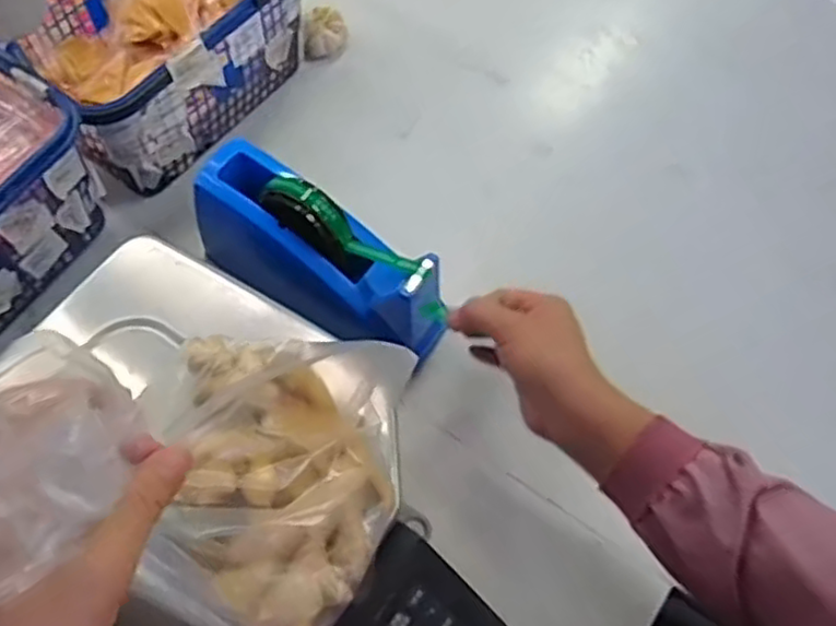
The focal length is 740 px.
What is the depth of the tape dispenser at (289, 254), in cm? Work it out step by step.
Edges: (194, 179), (445, 332)
Real size: about 23.2 cm
Size in the image = sqrt((445 - 194)^2 + (332 - 179)^2) = 294 px
Distance = focal length * real size / size in the image = 740 * 23.2 / 294 = 58.4 cm
